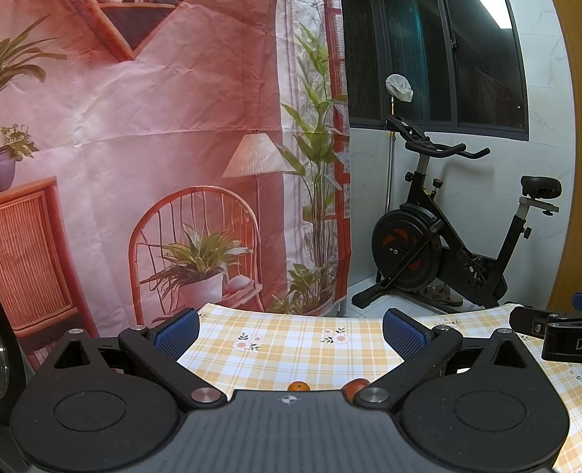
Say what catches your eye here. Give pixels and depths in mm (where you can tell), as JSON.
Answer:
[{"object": "printed backdrop", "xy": [143, 137], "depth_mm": 551}, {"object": "reddish fruit", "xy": [354, 386]}]

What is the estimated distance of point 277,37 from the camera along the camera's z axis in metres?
0.754

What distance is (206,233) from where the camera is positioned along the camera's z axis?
0.732 meters

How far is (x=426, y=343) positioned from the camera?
9.1cm

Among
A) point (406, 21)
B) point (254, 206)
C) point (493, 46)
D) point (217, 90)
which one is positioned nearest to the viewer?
point (217, 90)

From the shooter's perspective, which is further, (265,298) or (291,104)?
(265,298)

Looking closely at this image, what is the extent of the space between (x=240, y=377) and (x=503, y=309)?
2.243 feet

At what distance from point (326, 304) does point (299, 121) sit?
73.6cm

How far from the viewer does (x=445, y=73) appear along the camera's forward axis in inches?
55.77

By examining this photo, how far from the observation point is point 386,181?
177.1cm

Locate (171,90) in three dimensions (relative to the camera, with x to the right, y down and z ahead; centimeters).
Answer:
(-28.2, -34.7, 57.2)

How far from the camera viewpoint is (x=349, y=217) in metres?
1.197

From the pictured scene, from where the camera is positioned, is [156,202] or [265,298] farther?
[265,298]

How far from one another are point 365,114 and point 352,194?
0.607 meters

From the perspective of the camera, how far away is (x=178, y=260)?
0.683 meters

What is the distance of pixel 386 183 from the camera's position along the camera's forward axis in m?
1.770

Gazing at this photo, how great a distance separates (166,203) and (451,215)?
4.934 ft

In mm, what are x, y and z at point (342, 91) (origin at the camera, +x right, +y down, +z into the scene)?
(204, -578, 1024)
